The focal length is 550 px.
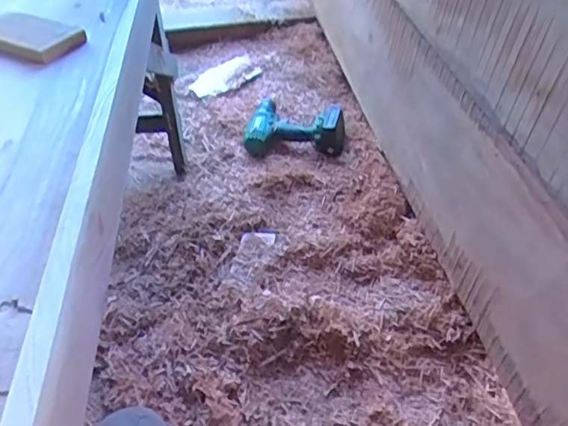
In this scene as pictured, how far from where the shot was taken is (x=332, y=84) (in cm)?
128.2

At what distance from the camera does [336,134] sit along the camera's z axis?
3.656 feet

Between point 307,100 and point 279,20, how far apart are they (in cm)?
30.5

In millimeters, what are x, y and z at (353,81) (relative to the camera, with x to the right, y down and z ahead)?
(147, -281, 1181)

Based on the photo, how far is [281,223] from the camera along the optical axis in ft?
3.343

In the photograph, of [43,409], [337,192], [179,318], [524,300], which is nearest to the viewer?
[43,409]

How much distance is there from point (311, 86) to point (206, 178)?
14.68 inches

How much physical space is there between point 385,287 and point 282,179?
0.313 metres

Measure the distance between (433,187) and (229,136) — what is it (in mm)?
525

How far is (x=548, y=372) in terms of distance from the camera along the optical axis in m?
0.618

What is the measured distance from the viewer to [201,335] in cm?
81.4

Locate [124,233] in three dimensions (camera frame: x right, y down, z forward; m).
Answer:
(-0.298, 0.038, 1.033)

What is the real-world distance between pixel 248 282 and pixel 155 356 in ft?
0.631

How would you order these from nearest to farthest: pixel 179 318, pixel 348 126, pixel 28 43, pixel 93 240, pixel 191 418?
1. pixel 93 240
2. pixel 28 43
3. pixel 191 418
4. pixel 179 318
5. pixel 348 126

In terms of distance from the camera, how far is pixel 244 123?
1.242 metres

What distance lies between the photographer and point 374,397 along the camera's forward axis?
758 mm

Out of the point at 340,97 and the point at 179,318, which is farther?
the point at 340,97

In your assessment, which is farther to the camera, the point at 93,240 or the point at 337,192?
the point at 337,192

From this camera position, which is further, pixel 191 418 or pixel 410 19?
pixel 410 19

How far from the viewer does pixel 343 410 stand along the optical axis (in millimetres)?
750

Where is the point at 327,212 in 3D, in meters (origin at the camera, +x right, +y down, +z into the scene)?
(0.080, -0.001, 1.019)

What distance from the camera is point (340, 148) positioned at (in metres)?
1.110

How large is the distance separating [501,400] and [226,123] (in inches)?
31.84
